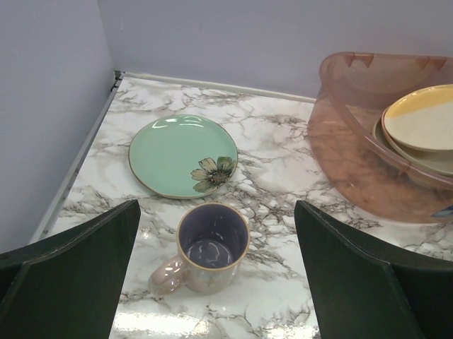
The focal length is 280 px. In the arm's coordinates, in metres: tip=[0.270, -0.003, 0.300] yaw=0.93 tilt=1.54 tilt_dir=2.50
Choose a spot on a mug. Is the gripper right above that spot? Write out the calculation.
Mug: pixel (213, 234)
Where the gripper would land: (197, 317)
Gap right in the image ~ 0.014 m
Gap up in the image ~ 0.094 m
Image right, in the arm's axes = (cos(yaw), sin(yaw)) = (cos(0.93), sin(0.93)) = (0.598, 0.802)
Image up, in the arm's axes = (-sin(yaw), cos(yaw)) = (-0.802, 0.598)
Move = gap right * image right + gap up * image up = 0.014 * (0.598, 0.802) + 0.094 * (-0.802, 0.598) = (-0.067, 0.067) m
Target = tip + move = (0.270, -0.003) + (-0.067, 0.067) = (0.203, 0.064) m
Distance to move = sqrt((-0.067)**2 + 0.067**2) = 0.095 m
Lined up (within 0.02 m)? 0.095 >= 0.02, so no
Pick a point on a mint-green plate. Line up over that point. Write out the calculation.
Mint-green plate: pixel (182, 155)
Where the gripper would land: (197, 317)
Gap right in the image ~ -0.046 m
Gap up in the image ~ 0.274 m
Image right, in the arm's axes = (cos(yaw), sin(yaw)) = (cos(0.93), sin(0.93)) = (0.598, 0.802)
Image up, in the arm's axes = (-sin(yaw), cos(yaw)) = (-0.802, 0.598)
Move = gap right * image right + gap up * image up = -0.046 * (0.598, 0.802) + 0.274 * (-0.802, 0.598) = (-0.247, 0.127) m
Target = tip + move = (0.270, -0.003) + (-0.247, 0.127) = (0.023, 0.124) m
Distance to move = sqrt((-0.247)**2 + 0.127**2) = 0.278 m
Already lined up (within 0.02 m)? 0.278 >= 0.02, so no
